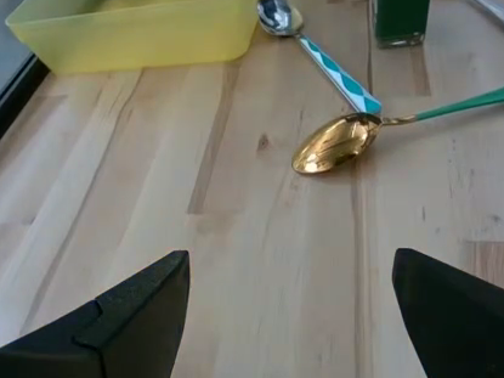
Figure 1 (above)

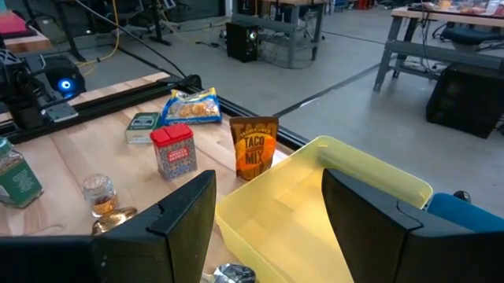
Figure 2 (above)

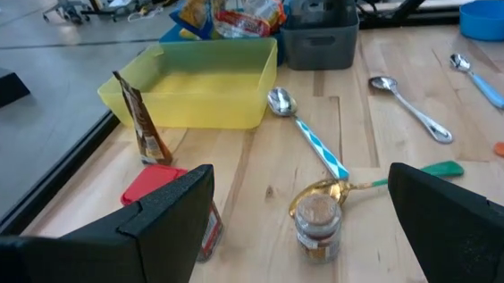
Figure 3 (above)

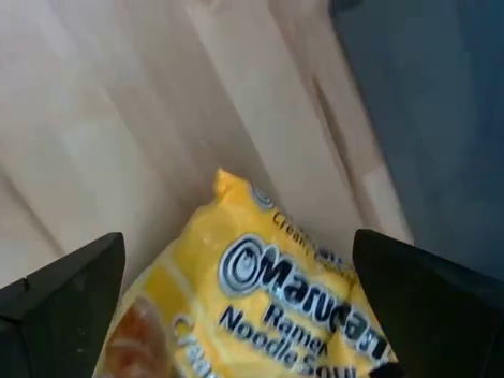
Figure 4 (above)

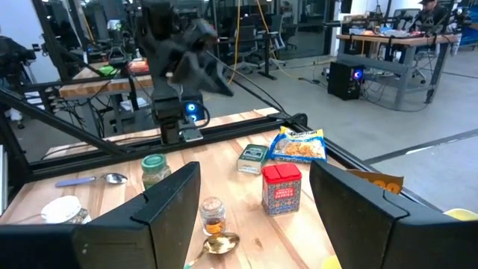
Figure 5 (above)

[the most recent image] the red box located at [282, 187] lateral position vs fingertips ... Right by 2.6 inches.
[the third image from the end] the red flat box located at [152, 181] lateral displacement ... Left by 4.7 inches.
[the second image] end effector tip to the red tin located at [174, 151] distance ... 13.7 inches.
